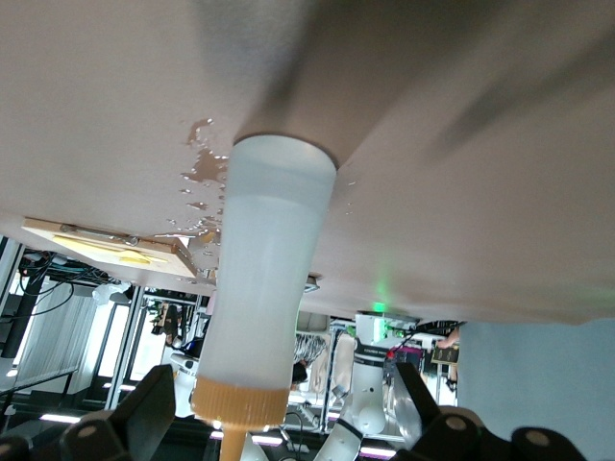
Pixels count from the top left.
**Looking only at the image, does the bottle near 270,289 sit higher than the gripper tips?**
Yes.

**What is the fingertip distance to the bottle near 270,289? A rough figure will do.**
It measures 5 cm.

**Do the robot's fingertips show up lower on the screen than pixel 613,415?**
No.

